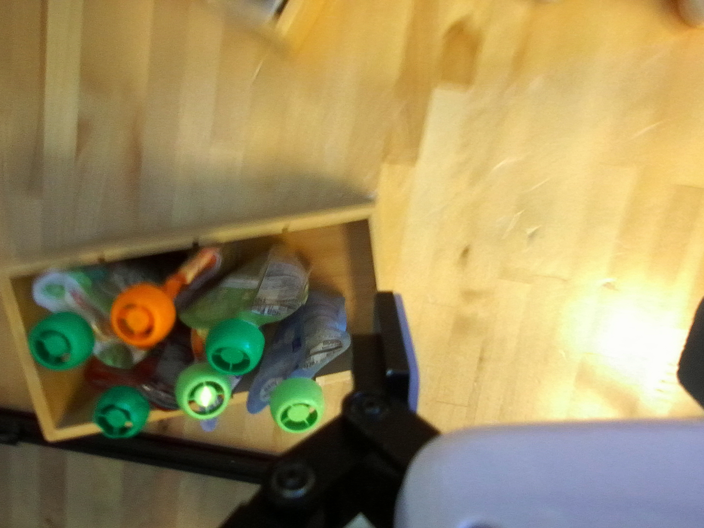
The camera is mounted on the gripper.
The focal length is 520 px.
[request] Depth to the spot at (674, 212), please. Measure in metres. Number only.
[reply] 0.415
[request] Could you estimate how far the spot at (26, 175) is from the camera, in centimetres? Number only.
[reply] 42.9
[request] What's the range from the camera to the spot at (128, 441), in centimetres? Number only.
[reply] 46.2
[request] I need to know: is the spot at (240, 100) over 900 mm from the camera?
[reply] Nope
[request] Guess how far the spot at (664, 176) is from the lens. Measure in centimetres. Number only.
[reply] 41.0
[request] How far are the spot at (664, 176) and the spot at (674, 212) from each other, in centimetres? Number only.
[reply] 3.0
